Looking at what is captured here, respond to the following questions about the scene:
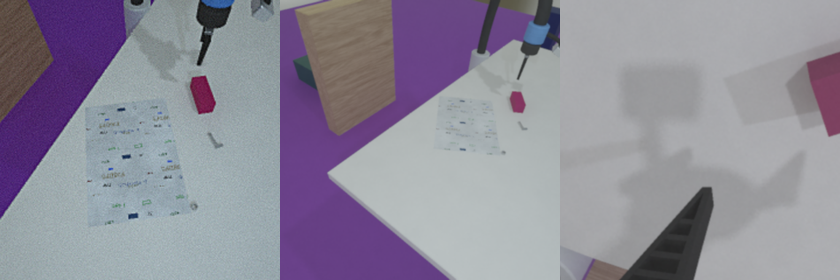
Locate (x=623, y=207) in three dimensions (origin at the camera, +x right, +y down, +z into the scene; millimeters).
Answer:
(-72, 62, 301)

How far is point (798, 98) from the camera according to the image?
209 millimetres

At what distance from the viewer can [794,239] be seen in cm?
27.5

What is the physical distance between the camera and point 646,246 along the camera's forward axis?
0.324 m

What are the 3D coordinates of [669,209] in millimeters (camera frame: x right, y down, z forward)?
(-29, 61, 288)

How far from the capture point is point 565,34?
0.746 ft

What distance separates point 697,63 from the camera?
0.215m

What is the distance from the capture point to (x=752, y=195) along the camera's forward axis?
0.849 feet

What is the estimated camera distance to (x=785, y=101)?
0.698 feet

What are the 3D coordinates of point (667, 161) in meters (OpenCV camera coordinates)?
(-0.026, 0.017, 0.261)

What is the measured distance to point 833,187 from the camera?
238mm

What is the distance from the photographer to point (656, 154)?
0.260 m
